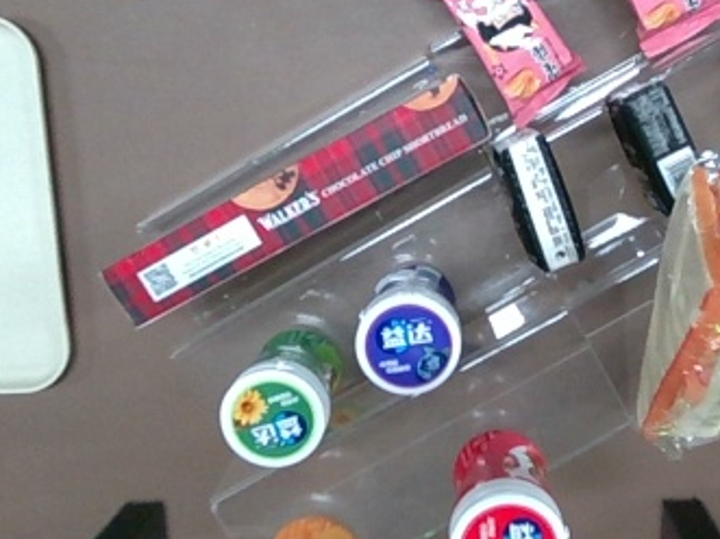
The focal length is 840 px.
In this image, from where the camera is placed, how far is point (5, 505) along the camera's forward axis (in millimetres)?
663

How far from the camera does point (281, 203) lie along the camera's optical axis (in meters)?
0.485

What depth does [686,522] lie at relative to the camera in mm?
123

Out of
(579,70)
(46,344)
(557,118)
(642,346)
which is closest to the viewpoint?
(579,70)

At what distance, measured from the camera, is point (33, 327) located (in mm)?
631

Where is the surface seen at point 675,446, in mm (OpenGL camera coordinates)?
(173, -97, -446)

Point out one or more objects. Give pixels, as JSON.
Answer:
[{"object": "clear stepped display rack", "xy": [590, 292]}]

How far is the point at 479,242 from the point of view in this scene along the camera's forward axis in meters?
0.567

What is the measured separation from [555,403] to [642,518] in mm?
115

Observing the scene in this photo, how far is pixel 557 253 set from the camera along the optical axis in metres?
0.443

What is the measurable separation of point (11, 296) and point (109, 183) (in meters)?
0.108

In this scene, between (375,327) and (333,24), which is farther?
(333,24)

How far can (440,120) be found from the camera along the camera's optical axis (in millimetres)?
465

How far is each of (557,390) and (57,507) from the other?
37.7 centimetres

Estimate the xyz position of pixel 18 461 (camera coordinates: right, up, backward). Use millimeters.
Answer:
(-245, -139, -655)

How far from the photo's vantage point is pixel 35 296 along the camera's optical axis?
627 millimetres

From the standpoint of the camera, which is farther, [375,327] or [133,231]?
[133,231]

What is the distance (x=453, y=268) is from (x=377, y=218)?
2.45 inches
